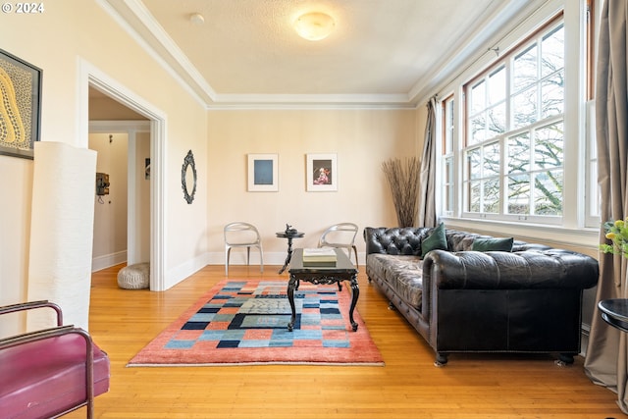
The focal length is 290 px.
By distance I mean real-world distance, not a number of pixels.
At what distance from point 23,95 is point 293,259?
2246mm

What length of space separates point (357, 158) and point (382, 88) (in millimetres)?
1211

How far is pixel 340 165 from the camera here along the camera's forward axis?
5.30 meters

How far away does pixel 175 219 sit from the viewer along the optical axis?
4.09 metres

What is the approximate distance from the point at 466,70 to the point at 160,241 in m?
4.43

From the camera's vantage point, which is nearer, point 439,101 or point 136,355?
point 136,355

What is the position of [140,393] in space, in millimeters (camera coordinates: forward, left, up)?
(1708, 1006, -1072)

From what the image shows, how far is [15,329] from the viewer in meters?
1.83

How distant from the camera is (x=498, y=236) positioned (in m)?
3.04

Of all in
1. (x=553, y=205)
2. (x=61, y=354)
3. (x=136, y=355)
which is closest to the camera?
(x=61, y=354)

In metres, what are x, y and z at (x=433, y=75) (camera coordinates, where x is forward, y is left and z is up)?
(4.16, -1.69, 1.90)

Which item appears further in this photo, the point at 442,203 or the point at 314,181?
the point at 314,181

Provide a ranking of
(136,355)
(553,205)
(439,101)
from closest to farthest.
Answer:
(136,355)
(553,205)
(439,101)

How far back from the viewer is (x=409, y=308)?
95.7 inches

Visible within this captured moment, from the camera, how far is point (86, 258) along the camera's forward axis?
1.97 meters

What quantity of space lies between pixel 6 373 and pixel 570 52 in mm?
3791

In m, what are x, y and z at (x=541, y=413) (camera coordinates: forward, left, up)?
(1.55, -1.20, -1.08)

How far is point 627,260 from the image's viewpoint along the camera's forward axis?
1.66 metres

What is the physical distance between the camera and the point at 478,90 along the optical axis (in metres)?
3.61

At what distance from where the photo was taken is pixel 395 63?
3.97 meters

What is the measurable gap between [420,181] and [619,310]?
3.49 meters

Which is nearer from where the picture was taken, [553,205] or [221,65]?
[553,205]

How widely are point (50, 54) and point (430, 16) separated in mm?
3267
